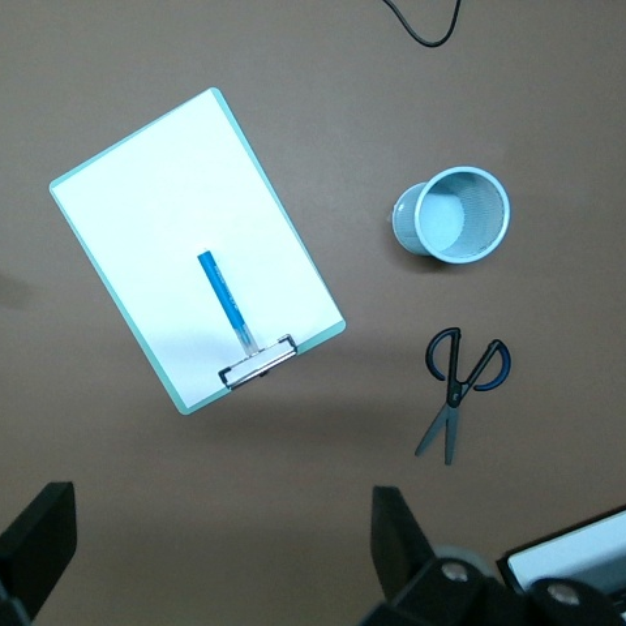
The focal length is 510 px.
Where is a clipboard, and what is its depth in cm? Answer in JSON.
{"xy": [181, 189], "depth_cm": 57.1}
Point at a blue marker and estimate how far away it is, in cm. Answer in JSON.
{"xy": [208, 261], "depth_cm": 56.4}
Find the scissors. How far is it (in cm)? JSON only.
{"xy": [457, 387], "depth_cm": 58.6}
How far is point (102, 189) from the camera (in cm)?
57.3
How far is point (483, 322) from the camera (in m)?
0.580
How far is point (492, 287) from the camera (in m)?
0.575
